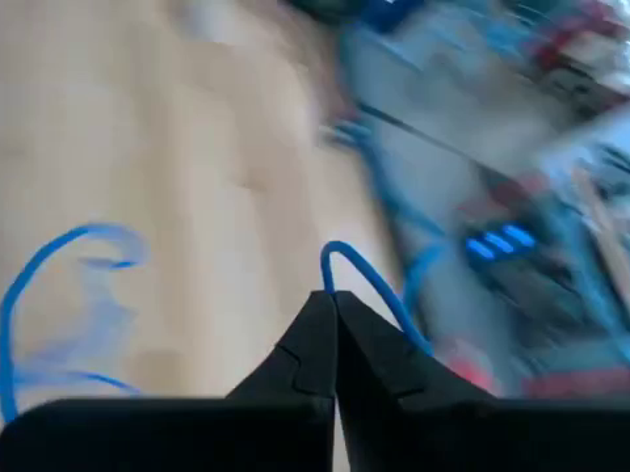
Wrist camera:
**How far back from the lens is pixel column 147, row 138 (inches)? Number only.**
13.6

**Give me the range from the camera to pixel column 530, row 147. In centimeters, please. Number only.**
357.9

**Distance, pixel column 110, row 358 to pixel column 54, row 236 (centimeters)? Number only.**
8.6

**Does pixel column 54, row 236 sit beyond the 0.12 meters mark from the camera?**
yes

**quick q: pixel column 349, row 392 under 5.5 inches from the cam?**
yes

